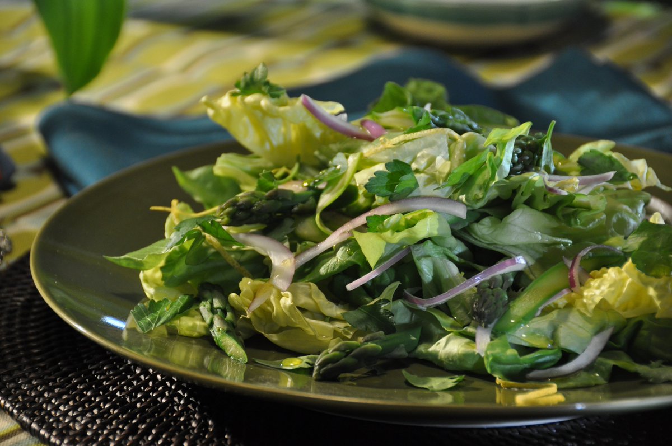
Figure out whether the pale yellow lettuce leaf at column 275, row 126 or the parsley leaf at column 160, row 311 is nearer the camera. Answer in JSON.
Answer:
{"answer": "parsley leaf"}
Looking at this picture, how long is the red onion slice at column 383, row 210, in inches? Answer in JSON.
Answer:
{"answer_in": 2.5}
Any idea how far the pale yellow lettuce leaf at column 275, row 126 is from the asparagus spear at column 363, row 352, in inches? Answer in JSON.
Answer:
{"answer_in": 5.0}
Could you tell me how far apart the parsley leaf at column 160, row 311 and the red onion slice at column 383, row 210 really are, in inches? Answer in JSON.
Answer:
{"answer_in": 3.4}
